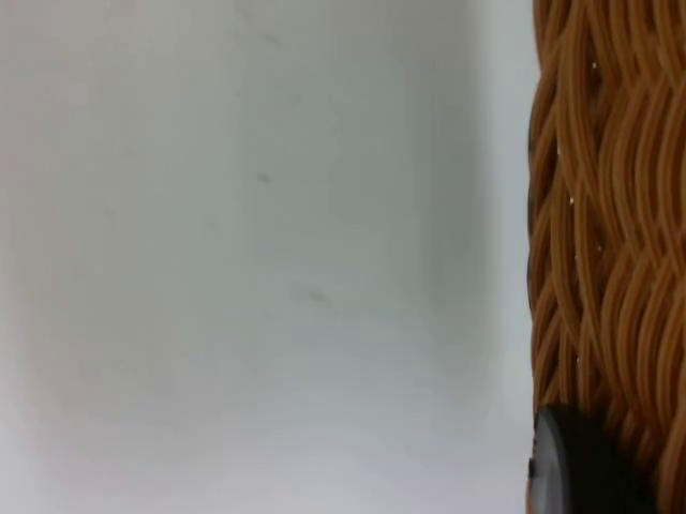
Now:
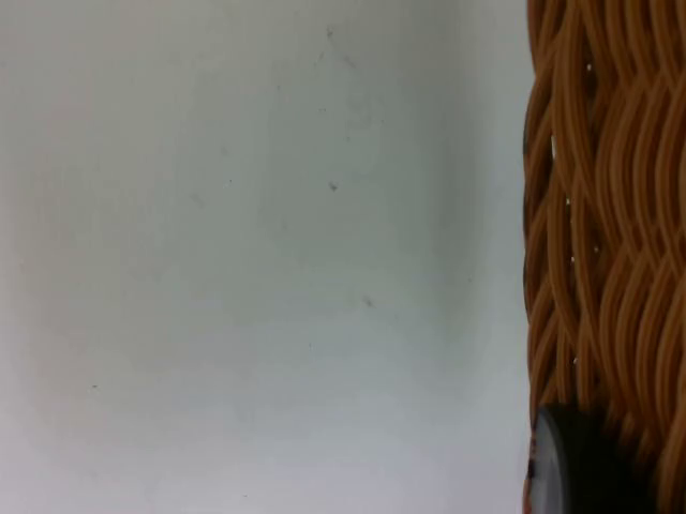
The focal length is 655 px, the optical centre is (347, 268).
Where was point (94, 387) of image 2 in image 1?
[16, 426]
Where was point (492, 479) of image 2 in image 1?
[479, 463]
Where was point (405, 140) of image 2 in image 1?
[338, 113]
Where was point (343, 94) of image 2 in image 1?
[260, 70]
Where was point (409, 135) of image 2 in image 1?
[343, 106]
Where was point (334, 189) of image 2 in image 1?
[264, 176]
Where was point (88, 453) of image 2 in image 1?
[19, 498]
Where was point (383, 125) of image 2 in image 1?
[310, 99]
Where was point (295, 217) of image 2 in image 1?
[222, 213]
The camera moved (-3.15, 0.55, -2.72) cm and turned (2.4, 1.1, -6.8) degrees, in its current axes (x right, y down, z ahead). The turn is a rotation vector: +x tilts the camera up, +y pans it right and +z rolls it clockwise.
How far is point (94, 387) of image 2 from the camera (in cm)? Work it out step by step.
Match in image 1: (16, 426)
Lens distortion: small
Corrected for the turn = (16, 426) rotated by (-2.4, -1.1, 6.8) degrees = (-22, 415)
Disparity in x = -22 - 94 = -116 px
Pixels from centre = -22 - 347 = -369 px
Depth = (focal length · move right - pixels from centre · move ahead) / disparity = (655 · (-3.15) - (-369) · (-2.72)) / (-116) = (-2063.25 - 1003.68) / (-116) = -3066.93 / (-116) = 26.4 cm
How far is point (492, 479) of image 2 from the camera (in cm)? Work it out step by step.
Match in image 1: (479, 463)
Lens distortion: small
Corrected for the turn = (479, 463) rotated by (-2.4, -1.1, 6.8) degrees = (442, 506)
Disparity in x = 442 - 492 = -50 px
Pixels from centre = 442 - 347 = 95 px
Depth = (focal length · move right - pixels from centre · move ahead) / disparity = (655 · (-3.15) - 95 · (-2.72)) / (-50) = (-2063.25 - (-258.4)) / (-50) = -1804.85 / (-50) = 36.1 cm
